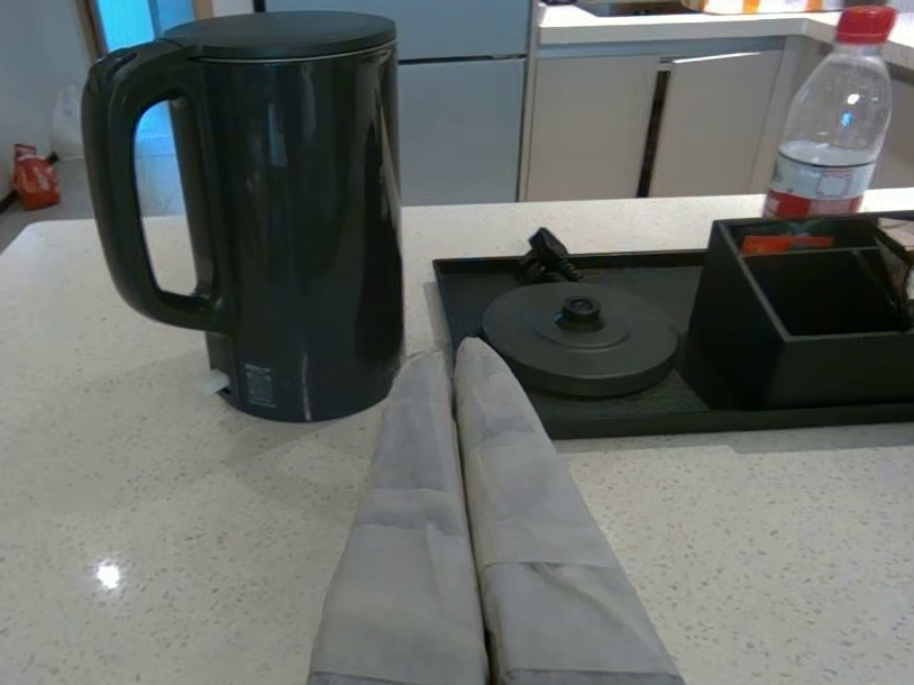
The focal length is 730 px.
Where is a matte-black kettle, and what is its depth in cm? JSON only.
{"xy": [274, 82], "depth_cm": 36.2}
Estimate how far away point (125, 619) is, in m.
0.357
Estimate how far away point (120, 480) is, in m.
0.439
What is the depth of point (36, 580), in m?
0.379
